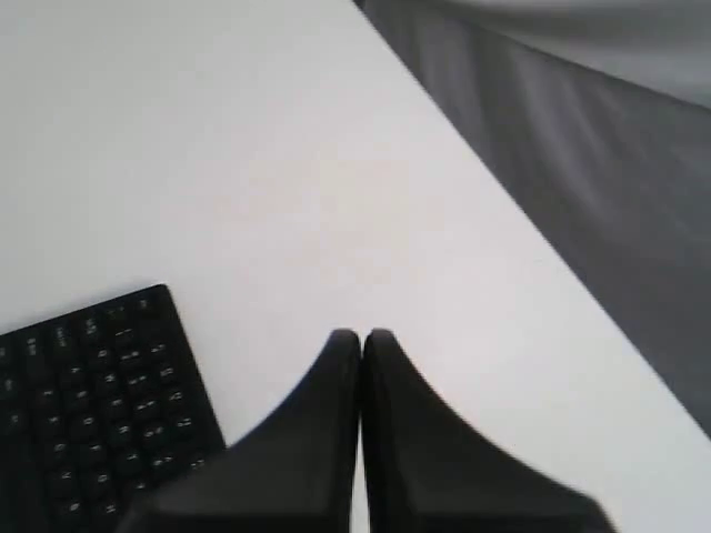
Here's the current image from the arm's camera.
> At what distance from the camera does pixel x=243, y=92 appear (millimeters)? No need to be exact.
Roughly 592 millimetres from the viewpoint.
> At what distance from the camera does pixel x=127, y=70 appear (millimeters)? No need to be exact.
Roughly 582 millimetres from the viewpoint.
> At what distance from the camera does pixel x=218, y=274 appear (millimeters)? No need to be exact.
Roughly 461 millimetres from the viewpoint.
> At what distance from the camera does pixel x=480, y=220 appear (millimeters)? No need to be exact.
Roughly 543 millimetres from the viewpoint.
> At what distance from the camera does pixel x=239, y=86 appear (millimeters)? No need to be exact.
Roughly 596 millimetres from the viewpoint.
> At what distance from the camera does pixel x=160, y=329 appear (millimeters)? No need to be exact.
Roughly 405 millimetres from the viewpoint.
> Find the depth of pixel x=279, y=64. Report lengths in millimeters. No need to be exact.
That's 627 millimetres.
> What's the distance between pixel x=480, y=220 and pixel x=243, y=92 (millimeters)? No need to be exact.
~285 millimetres
